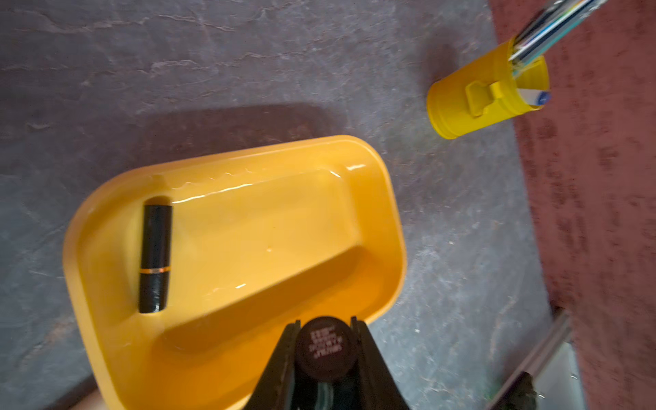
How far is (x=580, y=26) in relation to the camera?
0.427 m

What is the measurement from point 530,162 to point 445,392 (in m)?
0.502

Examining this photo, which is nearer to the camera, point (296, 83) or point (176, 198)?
point (176, 198)

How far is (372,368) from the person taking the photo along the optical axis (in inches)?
2.67

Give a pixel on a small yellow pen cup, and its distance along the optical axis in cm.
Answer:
[486,95], 29.2 cm

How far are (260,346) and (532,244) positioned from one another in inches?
22.99

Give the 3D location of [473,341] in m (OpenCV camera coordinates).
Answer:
(0.248, 0.218, 0.386)

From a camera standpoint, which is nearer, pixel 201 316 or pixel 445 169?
pixel 201 316

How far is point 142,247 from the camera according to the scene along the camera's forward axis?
0.180 metres

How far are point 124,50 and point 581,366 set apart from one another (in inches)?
38.90

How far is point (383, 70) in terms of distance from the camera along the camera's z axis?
33.4 centimetres

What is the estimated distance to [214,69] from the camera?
0.754 feet

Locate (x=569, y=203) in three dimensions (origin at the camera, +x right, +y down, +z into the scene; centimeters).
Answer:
(52.6, 0.0, 49.5)

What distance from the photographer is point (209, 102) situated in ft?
0.741

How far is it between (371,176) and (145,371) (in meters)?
0.239

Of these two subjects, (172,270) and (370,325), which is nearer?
(172,270)

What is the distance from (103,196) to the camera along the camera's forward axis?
0.135m

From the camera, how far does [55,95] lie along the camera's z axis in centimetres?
17.7
